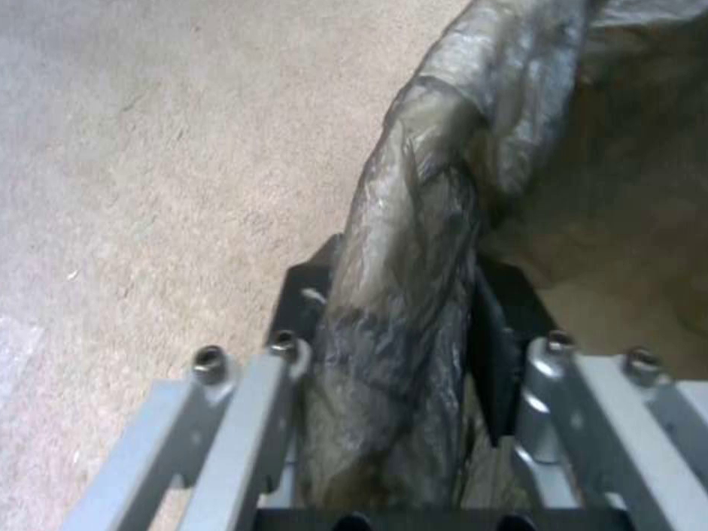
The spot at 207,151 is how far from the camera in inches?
14.4 inches

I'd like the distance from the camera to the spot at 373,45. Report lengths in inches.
16.0 inches

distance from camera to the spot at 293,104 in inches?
15.1 inches

